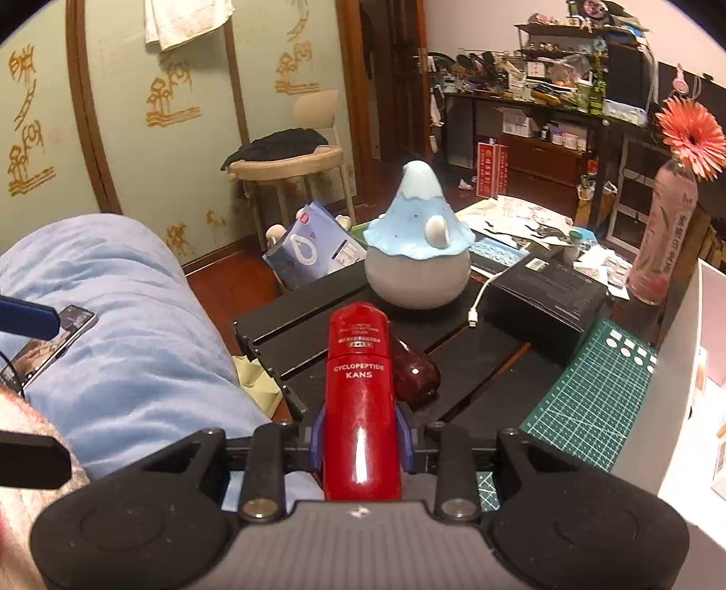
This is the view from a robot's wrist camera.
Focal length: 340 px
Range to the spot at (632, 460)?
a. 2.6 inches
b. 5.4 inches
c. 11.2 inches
b
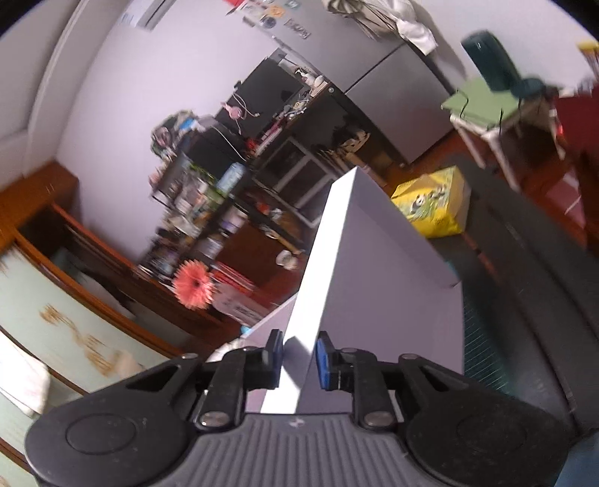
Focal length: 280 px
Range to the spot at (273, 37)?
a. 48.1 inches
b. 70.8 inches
a
